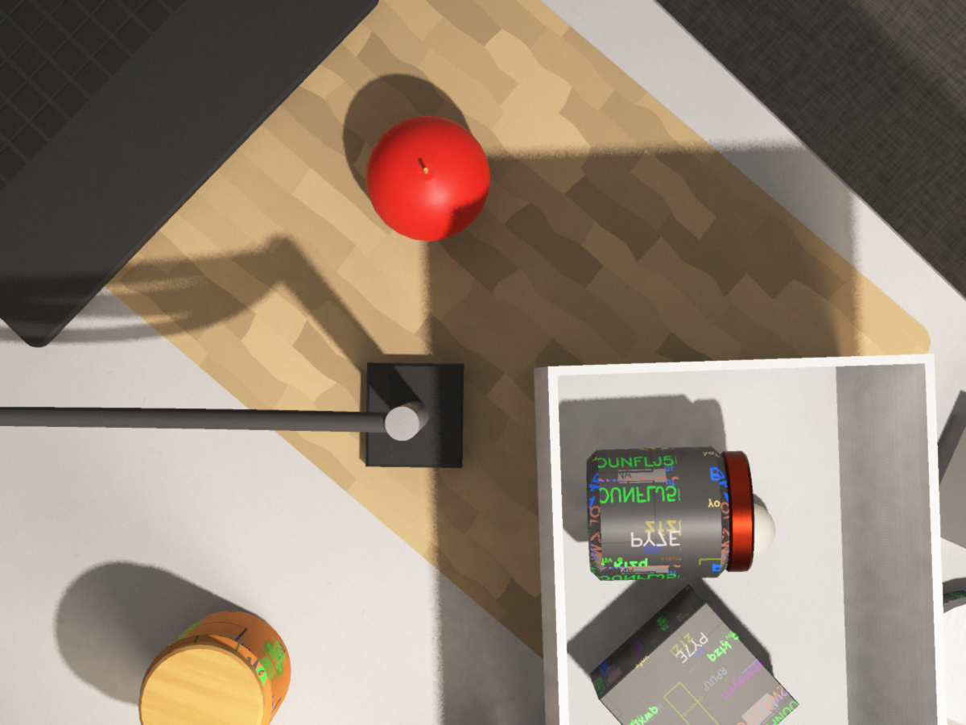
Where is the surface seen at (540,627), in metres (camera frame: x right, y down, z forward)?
(0.037, 0.172, 1.085)

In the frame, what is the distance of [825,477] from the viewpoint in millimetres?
1083

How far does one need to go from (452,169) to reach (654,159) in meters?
0.148

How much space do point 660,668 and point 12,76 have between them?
21.75 inches

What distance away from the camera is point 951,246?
1736 mm

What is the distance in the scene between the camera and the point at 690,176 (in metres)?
1.087

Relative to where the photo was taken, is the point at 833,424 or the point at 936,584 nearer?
the point at 936,584

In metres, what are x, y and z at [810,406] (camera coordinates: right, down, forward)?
(0.212, 0.028, 1.083)

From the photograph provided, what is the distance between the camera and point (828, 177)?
1088 mm

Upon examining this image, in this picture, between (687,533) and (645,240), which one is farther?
(645,240)

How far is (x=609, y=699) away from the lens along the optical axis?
3.272ft

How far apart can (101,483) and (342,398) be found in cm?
16.6

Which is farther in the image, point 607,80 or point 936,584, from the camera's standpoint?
point 607,80

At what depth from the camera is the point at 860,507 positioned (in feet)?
3.362

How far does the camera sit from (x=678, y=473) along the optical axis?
3.244 feet

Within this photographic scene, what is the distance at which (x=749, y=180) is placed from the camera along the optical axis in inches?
42.81

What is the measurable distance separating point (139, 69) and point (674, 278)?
37.0cm
